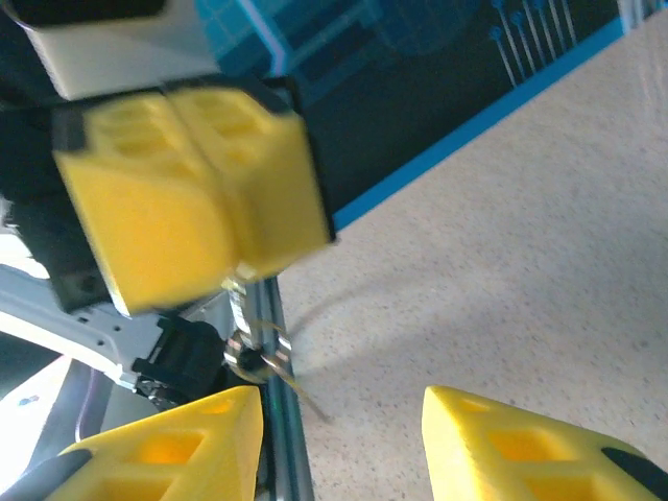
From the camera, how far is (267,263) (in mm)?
72

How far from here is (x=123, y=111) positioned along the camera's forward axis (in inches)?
3.93

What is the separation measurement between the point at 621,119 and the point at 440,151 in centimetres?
25.6

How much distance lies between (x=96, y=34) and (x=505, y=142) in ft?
1.833

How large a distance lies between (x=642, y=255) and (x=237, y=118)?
38.7 cm

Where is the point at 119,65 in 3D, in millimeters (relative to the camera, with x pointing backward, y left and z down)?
(-123, 66, -58)

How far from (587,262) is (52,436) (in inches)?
27.32

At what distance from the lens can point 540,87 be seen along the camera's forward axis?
0.639 metres

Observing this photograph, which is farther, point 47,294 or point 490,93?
point 490,93

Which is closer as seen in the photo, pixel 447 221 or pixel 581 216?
pixel 581 216

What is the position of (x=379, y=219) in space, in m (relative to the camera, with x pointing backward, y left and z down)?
(-0.614, -0.066, -0.053)

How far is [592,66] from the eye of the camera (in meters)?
0.582

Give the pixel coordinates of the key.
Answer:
(239, 303)

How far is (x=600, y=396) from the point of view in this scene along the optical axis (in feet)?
0.966

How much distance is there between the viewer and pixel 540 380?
12.84 inches

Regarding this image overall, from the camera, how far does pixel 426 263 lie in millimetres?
494

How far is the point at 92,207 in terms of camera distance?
0.075 metres

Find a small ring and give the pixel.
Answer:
(251, 353)

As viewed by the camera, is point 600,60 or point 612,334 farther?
point 600,60
